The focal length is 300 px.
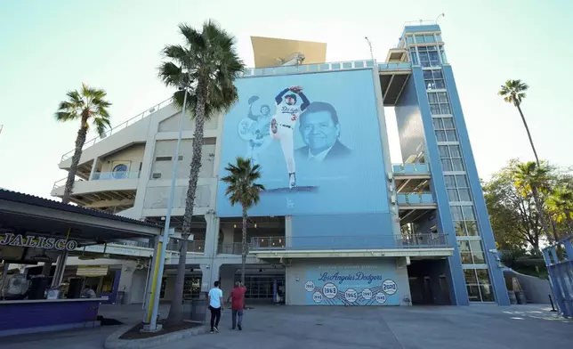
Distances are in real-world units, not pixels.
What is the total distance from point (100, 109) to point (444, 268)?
1155 inches

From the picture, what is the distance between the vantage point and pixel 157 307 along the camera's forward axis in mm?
9742

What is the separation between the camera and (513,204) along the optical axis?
38.0 metres

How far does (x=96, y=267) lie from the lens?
24.8 m

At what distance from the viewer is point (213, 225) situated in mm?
27359

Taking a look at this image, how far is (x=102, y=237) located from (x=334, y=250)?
15662 mm

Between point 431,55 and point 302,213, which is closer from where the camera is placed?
point 302,213

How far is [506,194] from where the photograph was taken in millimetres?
38594

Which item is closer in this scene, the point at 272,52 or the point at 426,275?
the point at 426,275

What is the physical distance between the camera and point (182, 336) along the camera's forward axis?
9273mm

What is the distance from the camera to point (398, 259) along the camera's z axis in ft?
78.5

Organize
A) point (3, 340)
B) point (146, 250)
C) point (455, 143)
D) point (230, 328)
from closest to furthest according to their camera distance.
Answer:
point (3, 340)
point (230, 328)
point (146, 250)
point (455, 143)

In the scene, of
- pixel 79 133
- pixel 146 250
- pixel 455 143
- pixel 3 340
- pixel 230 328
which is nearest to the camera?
pixel 3 340

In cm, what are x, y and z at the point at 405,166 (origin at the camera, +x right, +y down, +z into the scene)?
(1116, -79, 2828)

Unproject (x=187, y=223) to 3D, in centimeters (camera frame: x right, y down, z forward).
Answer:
(-398, 195, 1208)

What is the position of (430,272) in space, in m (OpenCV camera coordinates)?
(13.46, 9.21, 28.19)

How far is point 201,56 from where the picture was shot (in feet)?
47.2

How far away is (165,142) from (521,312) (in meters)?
31.8

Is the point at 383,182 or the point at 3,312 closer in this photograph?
the point at 3,312

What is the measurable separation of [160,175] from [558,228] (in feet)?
157

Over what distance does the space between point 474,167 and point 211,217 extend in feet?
80.2

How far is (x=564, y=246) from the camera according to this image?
12.5 m

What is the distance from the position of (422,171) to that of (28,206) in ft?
91.9
